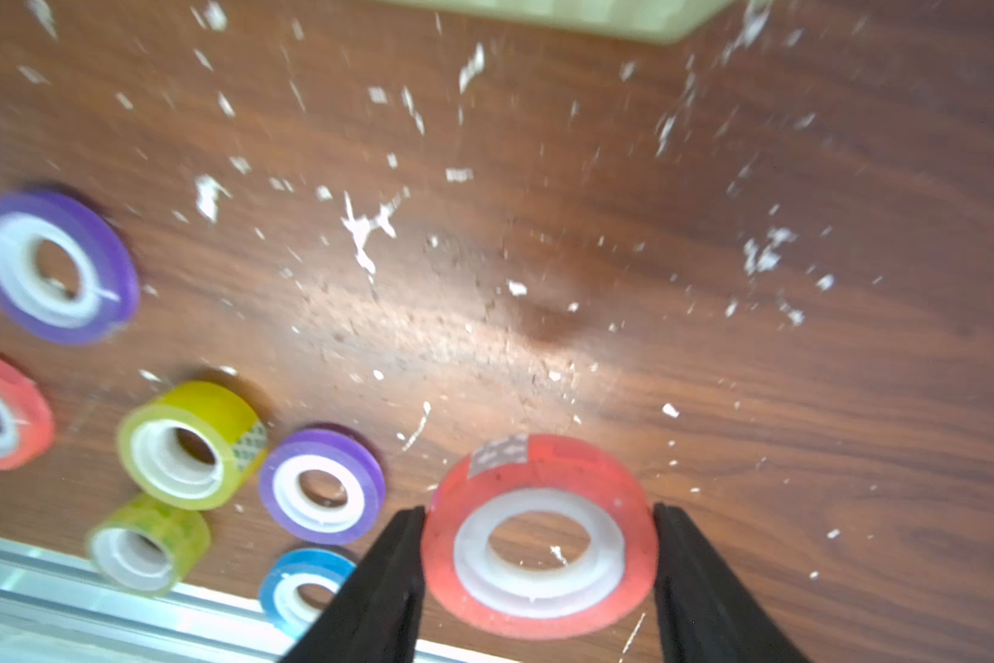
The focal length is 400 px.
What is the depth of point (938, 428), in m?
0.172
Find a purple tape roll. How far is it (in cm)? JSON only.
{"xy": [325, 450], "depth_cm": 17.2}
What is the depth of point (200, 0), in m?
0.132
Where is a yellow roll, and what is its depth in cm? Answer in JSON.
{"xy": [204, 410], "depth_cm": 16.2}
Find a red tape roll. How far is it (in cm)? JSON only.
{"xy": [542, 473], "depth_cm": 8.2}
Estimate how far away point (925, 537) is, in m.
0.187
